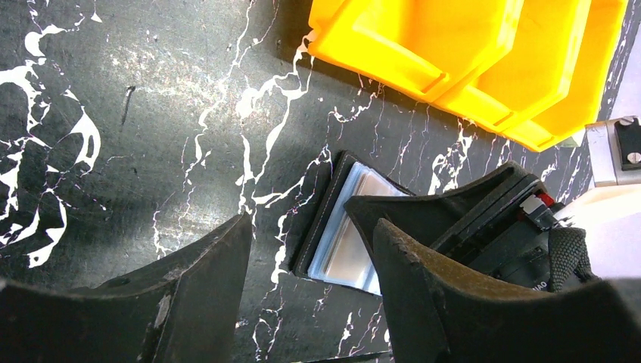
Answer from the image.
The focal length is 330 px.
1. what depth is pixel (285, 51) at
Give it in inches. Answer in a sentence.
In camera coordinates, pixel (285, 51) has a depth of 8.5 inches.
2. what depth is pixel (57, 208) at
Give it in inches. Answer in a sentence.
In camera coordinates, pixel (57, 208) has a depth of 6.2 inches.
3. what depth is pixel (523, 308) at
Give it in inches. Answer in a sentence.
In camera coordinates, pixel (523, 308) has a depth of 1.7 inches.
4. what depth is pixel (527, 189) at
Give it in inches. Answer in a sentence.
In camera coordinates, pixel (527, 189) has a depth of 6.3 inches.
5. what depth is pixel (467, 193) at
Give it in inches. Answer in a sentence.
In camera coordinates, pixel (467, 193) has a depth of 7.1 inches.
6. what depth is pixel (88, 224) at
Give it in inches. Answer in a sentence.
In camera coordinates, pixel (88, 224) has a depth of 6.5 inches.
